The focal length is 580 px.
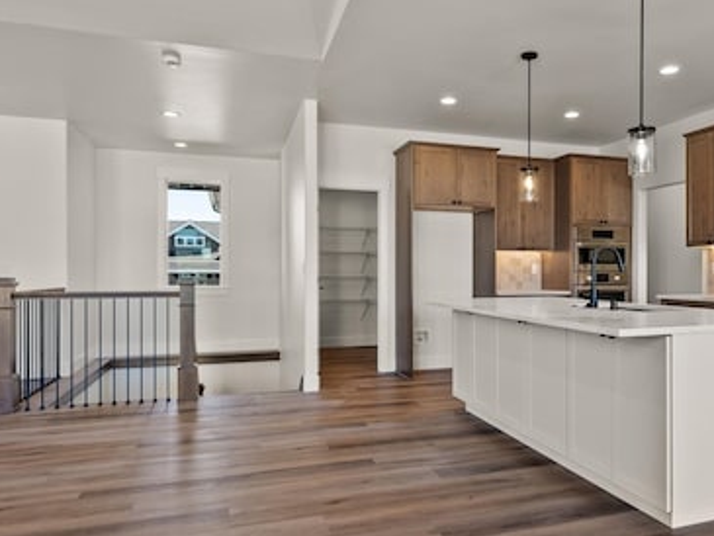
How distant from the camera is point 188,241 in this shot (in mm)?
8236

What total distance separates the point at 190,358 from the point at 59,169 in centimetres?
278

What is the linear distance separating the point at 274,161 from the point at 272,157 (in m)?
0.14

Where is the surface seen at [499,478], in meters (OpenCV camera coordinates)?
(0.77, 1.13, 3.01)

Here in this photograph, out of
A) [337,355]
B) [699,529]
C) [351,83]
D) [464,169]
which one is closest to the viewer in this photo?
[699,529]

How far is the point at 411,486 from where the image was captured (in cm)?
296

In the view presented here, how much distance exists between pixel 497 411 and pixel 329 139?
149 inches

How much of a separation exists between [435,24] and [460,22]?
17 centimetres

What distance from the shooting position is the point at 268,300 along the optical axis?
27.7 ft

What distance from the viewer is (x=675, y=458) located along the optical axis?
229cm

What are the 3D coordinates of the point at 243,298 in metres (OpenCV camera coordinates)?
(-1.52, 0.43, 8.37)

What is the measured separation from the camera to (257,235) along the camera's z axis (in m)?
8.39

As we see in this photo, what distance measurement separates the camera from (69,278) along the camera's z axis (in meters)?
6.69

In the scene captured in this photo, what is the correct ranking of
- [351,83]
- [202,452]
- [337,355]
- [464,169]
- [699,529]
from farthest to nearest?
[337,355], [464,169], [351,83], [202,452], [699,529]

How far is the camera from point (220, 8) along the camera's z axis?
4033mm

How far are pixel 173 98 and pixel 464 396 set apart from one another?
12.2 ft

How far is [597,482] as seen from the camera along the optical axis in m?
2.73

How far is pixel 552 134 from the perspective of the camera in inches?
257

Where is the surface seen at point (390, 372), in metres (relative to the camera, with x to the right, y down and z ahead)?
(0.39, 1.15, 6.36)

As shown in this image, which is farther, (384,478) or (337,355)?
(337,355)

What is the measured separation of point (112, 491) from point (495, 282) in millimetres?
4483

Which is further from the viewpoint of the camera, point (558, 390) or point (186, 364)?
point (186, 364)
